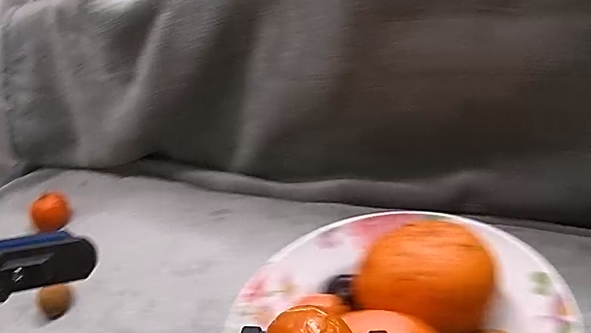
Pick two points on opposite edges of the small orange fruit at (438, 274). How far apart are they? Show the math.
Actual size ≈ 6.6 cm
Endpoints: (367, 249), (492, 294)
Size in the image = √((492 - 367)² + (294 - 249)²) = 133 px
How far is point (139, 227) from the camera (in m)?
0.376
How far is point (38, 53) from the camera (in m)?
0.419
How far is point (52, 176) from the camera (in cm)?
48.1
